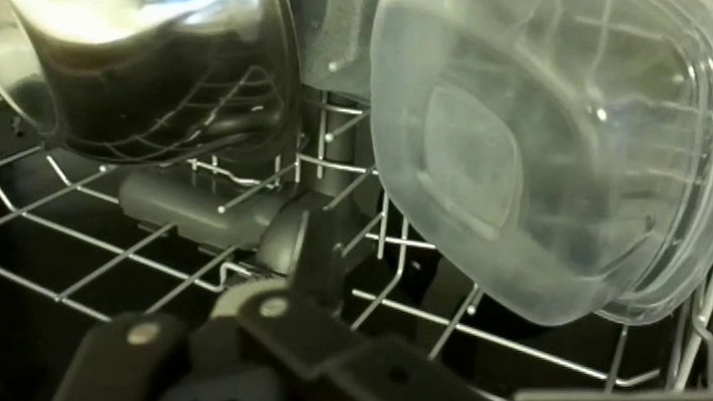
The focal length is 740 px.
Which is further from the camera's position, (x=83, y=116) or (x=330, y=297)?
(x=83, y=116)

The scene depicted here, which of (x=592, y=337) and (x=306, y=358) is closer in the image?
(x=306, y=358)

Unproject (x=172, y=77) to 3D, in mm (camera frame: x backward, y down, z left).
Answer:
(-360, -60, 88)

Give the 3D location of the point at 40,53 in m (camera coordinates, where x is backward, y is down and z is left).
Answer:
(-0.346, -0.068, 0.145)

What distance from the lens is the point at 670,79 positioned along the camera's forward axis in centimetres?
25.0

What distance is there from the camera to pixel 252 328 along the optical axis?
0.11m

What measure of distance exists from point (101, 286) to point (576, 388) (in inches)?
11.74

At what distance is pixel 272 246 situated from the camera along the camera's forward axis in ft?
1.52

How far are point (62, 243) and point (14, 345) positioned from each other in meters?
0.11

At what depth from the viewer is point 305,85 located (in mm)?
392

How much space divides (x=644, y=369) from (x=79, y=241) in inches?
14.94

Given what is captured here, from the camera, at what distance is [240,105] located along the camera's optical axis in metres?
0.38

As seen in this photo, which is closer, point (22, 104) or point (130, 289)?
point (22, 104)

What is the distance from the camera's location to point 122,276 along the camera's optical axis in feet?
1.62

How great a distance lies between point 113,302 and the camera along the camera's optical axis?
1.539 ft

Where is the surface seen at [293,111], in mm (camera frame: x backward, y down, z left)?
(-386, -47, 33)

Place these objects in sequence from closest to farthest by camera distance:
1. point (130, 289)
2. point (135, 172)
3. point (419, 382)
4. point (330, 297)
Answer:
point (419, 382)
point (330, 297)
point (130, 289)
point (135, 172)

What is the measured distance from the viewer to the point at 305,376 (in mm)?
99

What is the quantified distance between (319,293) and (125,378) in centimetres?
3.8

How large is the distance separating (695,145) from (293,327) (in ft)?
0.63

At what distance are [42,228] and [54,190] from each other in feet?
0.17

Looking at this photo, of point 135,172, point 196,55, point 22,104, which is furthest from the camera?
point 135,172

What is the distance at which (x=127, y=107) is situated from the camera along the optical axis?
0.37 m
